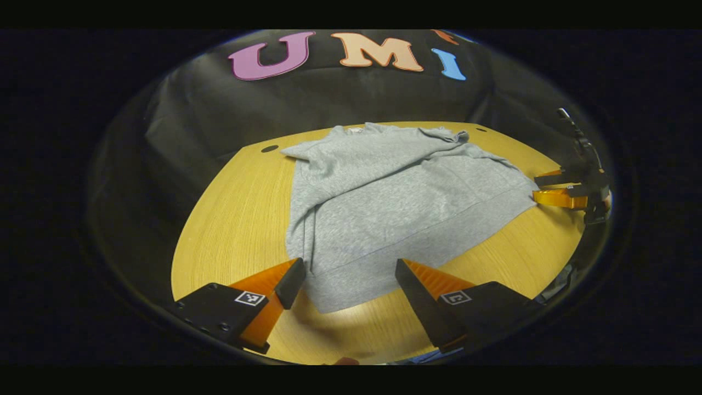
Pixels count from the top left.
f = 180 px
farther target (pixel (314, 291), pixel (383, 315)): pixel (314, 291)
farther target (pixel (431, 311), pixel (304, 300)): pixel (304, 300)
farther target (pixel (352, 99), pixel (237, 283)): pixel (352, 99)
